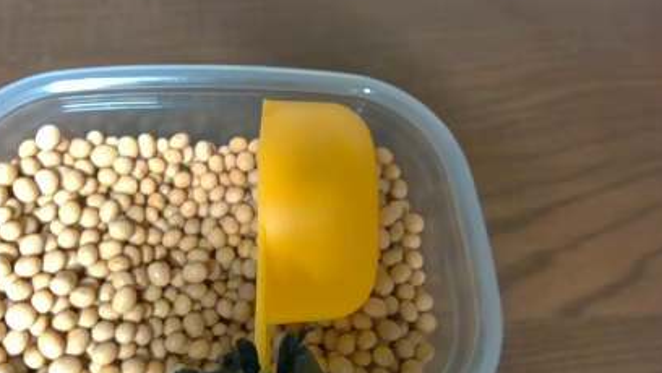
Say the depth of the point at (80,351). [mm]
138 mm
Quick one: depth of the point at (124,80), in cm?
16.0 cm
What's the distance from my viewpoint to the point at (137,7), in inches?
10.3 in
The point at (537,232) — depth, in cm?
25.7 cm
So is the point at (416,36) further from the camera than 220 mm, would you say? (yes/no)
yes
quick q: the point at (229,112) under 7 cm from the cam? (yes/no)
no
